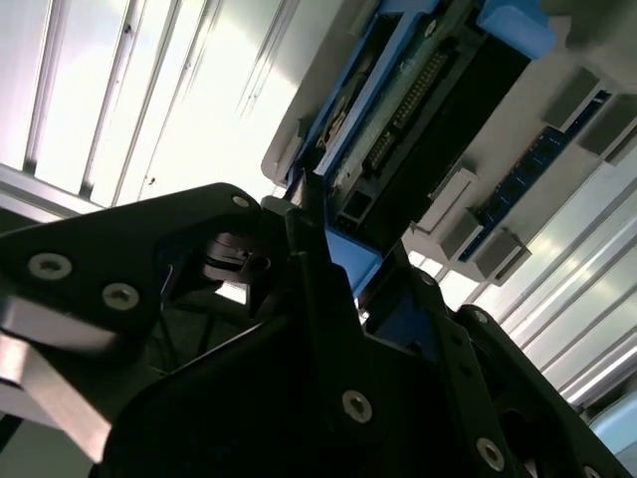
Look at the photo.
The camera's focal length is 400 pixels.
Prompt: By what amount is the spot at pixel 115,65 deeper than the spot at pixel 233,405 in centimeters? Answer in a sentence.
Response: I'd say 18.5 cm.

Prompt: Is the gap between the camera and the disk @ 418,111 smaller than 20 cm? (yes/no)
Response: Yes.

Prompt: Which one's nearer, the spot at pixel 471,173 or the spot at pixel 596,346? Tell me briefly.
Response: The spot at pixel 471,173, it seems.

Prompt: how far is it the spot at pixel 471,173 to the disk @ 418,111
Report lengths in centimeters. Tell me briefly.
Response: About 17.7 cm.

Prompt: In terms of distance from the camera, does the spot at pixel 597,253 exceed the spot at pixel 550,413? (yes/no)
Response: Yes.

